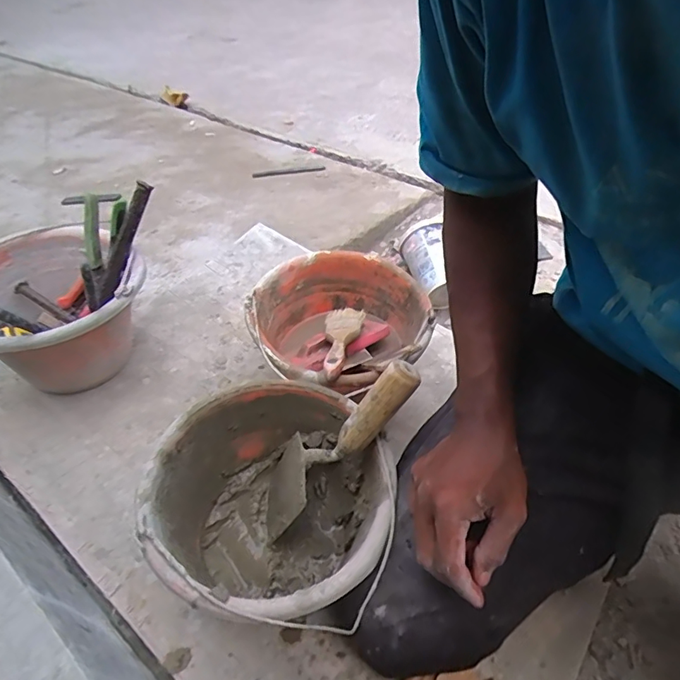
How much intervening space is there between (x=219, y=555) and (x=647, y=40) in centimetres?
56.9

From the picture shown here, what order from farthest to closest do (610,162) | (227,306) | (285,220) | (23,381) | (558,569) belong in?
1. (285,220)
2. (227,306)
3. (23,381)
4. (558,569)
5. (610,162)

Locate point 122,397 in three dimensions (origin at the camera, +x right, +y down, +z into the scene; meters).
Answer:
(-0.321, 0.085, 0.702)

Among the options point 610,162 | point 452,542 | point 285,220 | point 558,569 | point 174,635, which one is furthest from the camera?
point 285,220

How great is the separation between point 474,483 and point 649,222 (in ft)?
0.69

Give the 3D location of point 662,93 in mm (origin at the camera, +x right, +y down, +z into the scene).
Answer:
(135, -104, 199)

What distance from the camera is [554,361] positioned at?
426 millimetres

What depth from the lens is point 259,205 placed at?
1.12 metres

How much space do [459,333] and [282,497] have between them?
0.903 feet

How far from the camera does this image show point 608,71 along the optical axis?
211mm

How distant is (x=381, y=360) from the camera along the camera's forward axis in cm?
56.9

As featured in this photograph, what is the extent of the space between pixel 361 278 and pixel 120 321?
39.5cm

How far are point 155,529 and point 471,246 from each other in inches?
14.75

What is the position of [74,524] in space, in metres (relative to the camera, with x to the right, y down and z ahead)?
(-0.314, 0.219, 0.561)

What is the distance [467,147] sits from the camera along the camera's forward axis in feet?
1.18

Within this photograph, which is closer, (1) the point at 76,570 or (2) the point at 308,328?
(1) the point at 76,570

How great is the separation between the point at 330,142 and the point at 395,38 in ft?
2.14

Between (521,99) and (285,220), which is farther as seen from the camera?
(285,220)

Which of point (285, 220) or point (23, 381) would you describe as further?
point (285, 220)

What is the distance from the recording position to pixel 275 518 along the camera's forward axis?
21.46 inches

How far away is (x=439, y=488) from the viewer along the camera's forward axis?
36.4cm

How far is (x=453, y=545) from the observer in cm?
34.9

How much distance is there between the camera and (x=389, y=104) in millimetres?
1495
